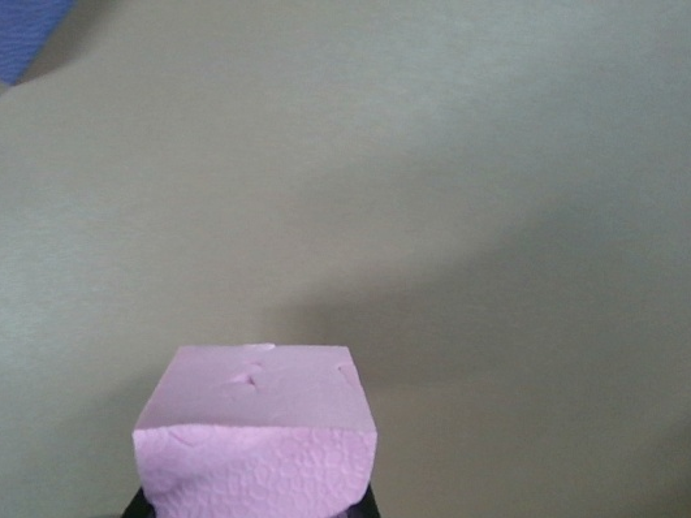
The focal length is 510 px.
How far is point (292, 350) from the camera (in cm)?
17.1
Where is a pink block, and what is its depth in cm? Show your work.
Location: (255, 435)
Edges: (141, 483), (368, 479)
Apparent size = sqrt((368 - 141)^2 + (483 - 479)^2) = 227 px
Actual size: about 5.7 cm
Distance from the camera = focal length * actual size / apparent size = 510 * 5.7 / 227 = 12.8 cm
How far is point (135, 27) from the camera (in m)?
0.23
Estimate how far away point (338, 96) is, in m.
0.24
